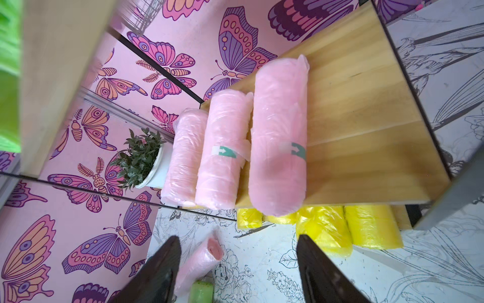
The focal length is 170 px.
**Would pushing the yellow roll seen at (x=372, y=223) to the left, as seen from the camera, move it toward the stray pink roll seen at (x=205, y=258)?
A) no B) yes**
B

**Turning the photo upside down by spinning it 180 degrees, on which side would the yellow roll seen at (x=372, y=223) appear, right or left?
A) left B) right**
A

